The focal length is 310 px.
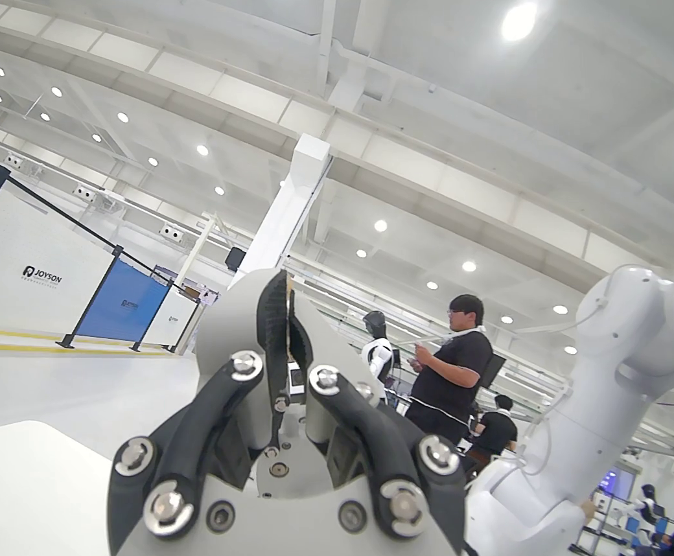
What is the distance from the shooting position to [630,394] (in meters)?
0.440

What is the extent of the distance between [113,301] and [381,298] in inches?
231.70

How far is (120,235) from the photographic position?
6.903 meters

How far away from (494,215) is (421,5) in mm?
3166

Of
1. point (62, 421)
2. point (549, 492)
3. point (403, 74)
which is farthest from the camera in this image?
point (403, 74)

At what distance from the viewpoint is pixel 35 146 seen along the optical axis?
21.439ft

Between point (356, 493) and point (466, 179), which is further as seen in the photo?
point (466, 179)

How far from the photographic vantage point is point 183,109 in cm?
584.7

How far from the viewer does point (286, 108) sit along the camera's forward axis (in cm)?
551.4

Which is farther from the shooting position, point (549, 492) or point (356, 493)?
point (549, 492)

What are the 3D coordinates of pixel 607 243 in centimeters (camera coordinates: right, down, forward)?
(446.2, -57.1, 547.3)

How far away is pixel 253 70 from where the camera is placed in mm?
5914

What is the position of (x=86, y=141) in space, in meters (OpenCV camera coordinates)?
(-6.192, -3.447, 6.993)

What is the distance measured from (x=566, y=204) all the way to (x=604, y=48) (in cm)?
250.4

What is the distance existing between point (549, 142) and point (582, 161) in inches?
22.36

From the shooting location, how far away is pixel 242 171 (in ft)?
22.901

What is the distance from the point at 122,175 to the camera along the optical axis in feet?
24.236
